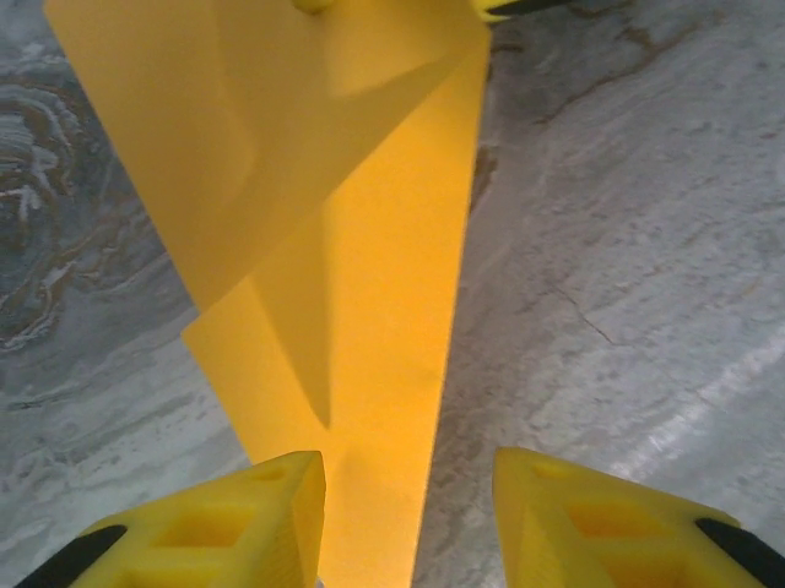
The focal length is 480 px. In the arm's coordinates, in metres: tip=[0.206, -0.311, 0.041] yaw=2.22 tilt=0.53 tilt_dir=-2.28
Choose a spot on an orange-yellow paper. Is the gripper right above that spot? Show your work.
Orange-yellow paper: pixel (296, 146)
Spot straight below the gripper: (417, 446)
Error right in the picture ≈ -0.030 m
Error up in the picture ≈ 0.074 m
Picture right, in the arm's axes = (cos(yaw), sin(yaw)) = (cos(2.22), sin(2.22)) = (-0.605, 0.797)
Picture up, in the arm's axes = (-sin(yaw), cos(yaw)) = (-0.797, -0.605)
Move = error right · picture right + error up · picture up = -0.030 · (-0.605, 0.797) + 0.074 · (-0.797, -0.605) = (-0.041, -0.069) m
Goal = tip + move = (0.206, -0.311) + (-0.041, -0.069) = (0.165, -0.380) m
Length of the move = √((-0.041)² + (-0.069)²) = 0.080 m
Lined up (within 0.02 m)? 0.080 ≥ 0.02, so no
